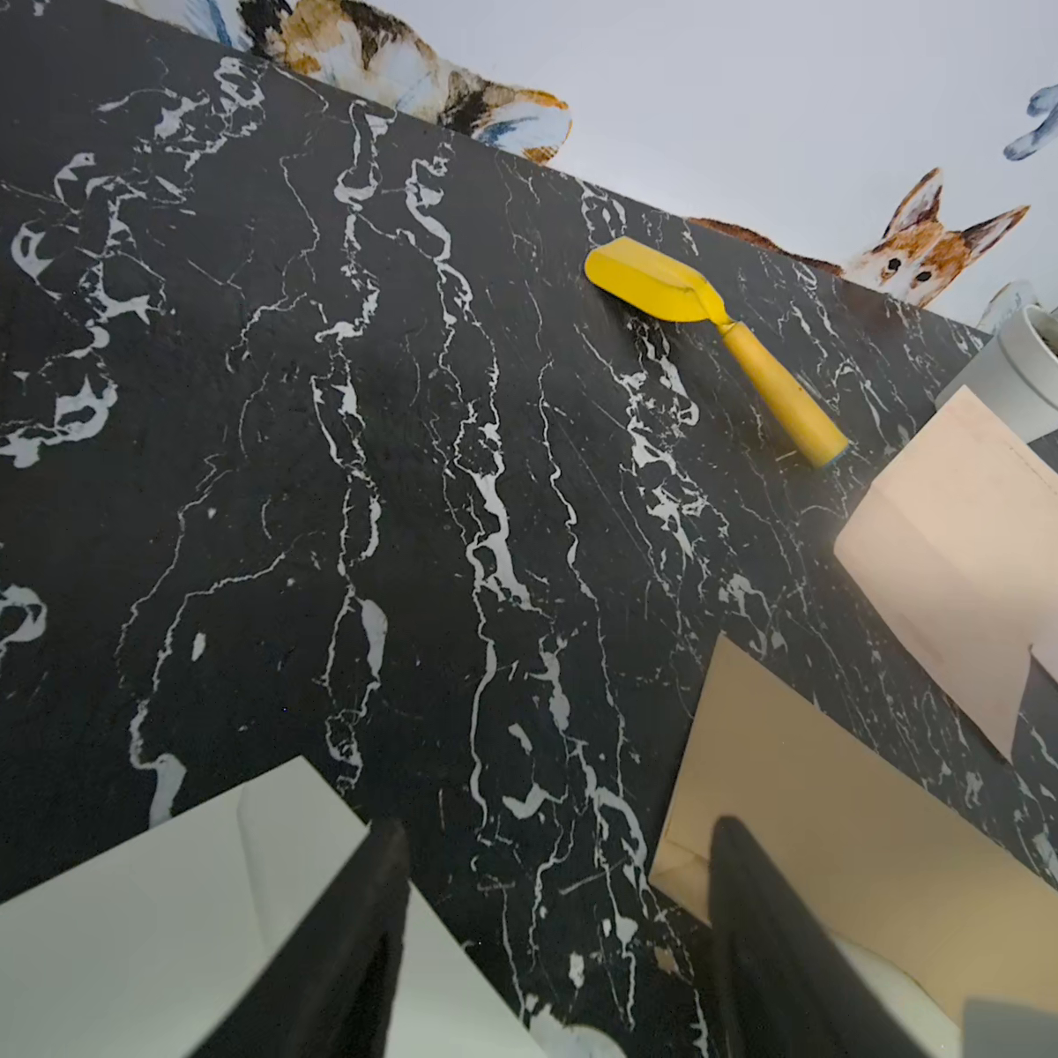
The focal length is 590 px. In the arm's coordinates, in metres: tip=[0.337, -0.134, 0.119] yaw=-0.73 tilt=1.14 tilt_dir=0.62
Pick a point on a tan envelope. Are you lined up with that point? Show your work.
Tan envelope: at (861, 824)
Where the gripper would land if lowered straight down: (405, 906)
Gap right in the picture ≈ 0.194 m
Gap up in the picture ≈ 0.034 m
Picture right, in the arm's axes = (cos(yaw), sin(yaw)) = (cos(-0.73), sin(-0.73)) = (0.745, -0.667)
Picture up, in the arm's axes = (-sin(yaw), cos(yaw)) = (0.667, 0.745)
Move = gap right × picture right + gap up × picture up = 0.194 × (0.745, -0.667) + 0.034 × (0.667, 0.745) = (0.167, -0.104) m
Target = tip + move = (0.337, -0.134) + (0.167, -0.104) = (0.504, -0.238) m
Length of the move = √(0.167² + (-0.104)²) = 0.197 m
Lined up (within 0.02 m)? 0.197 ≥ 0.02, so no
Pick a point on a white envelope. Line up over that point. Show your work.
White envelope: at (100, 915)
Where the gripper would land if lowered straight down: (405, 906)
Gap right in the picture ≈ -0.074 m
Gap up in the picture ≈ -0.004 m
Picture right, in the arm's axes = (cos(yaw), sin(yaw)) = (cos(-0.73), sin(-0.73)) = (0.745, -0.667)
Picture up, in the arm's axes = (-sin(yaw), cos(yaw)) = (0.667, 0.745)
Move = gap right × picture right + gap up × picture up = -0.074 × (0.745, -0.667) + (-0.004) × (0.667, 0.745) = (-0.058, 0.046) m
Target = tip + move = (0.337, -0.134) + (-0.058, 0.046) = (0.279, -0.088) m
Length of the move = √((-0.058)² + 0.046²) = 0.074 m
Already lined up (within 0.02 m)? 0.074 ≥ 0.02, so no
